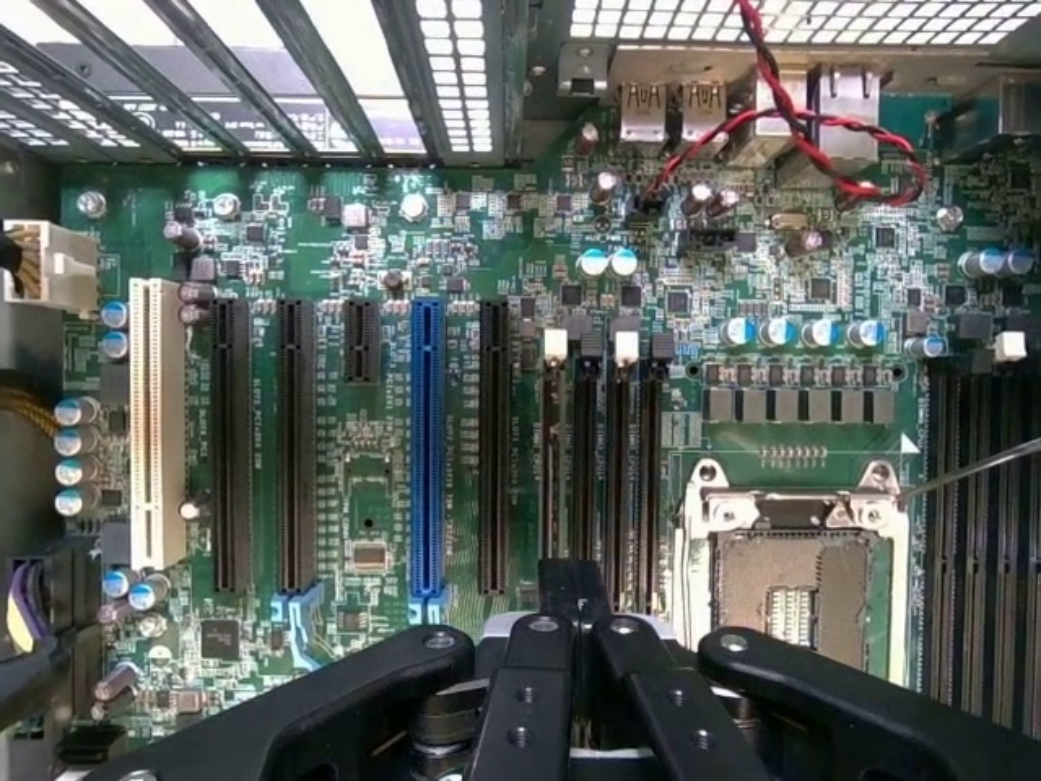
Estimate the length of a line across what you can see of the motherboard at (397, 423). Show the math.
Physical size ~ 27.3 cm
Edge pixels: (63, 447), (928, 387)
Apparent size = sqrt((928 - 63)**2 + (447 - 387)**2) = 867 px
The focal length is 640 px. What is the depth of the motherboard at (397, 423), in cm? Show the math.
Distance = focal length * physical size / apparent size = 640 * 27.3 / 867 = 20.2 cm
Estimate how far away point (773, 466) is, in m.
0.21
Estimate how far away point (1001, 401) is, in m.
0.20
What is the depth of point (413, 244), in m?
0.20
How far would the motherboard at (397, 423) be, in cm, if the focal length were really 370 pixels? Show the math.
Distance = focal length * physical size / apparent size = 370 * 27.3 / 867 = 11.7 cm
